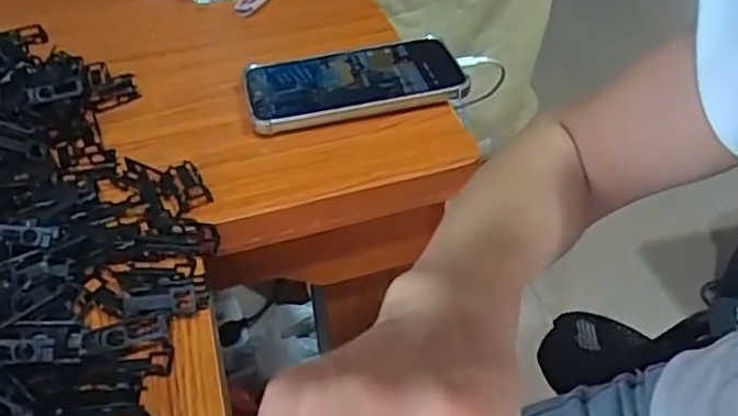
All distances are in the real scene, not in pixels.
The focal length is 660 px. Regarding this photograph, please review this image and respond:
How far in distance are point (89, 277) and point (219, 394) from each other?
11.3 centimetres

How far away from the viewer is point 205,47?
0.562 meters

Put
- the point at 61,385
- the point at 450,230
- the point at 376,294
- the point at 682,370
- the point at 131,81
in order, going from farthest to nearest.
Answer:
the point at 376,294 > the point at 131,81 > the point at 682,370 > the point at 61,385 > the point at 450,230

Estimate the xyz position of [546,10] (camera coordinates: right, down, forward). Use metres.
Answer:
(0.289, -0.323, 1.057)

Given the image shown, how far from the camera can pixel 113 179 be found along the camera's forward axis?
1.457ft

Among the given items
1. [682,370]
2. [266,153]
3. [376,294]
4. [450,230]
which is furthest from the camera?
[376,294]

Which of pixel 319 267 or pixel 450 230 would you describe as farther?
pixel 319 267

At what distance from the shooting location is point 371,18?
1.943 feet

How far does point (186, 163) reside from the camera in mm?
442

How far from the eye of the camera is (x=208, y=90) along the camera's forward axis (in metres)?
0.519

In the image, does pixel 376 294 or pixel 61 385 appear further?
pixel 376 294

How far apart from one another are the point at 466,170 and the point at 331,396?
0.994 ft

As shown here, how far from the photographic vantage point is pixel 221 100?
1.680 ft

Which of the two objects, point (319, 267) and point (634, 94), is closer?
point (634, 94)

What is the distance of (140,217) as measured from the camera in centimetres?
41.6

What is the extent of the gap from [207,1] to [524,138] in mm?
407

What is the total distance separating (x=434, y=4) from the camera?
3.124 feet

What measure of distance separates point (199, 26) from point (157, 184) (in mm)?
224

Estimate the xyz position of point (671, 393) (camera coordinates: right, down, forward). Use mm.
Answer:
(180, 110, 397)

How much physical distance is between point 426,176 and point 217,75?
205mm

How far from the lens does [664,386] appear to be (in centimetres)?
40.7

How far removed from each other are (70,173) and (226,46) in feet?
0.610

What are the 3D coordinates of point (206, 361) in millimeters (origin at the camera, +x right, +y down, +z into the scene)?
(-84, 79, 344)
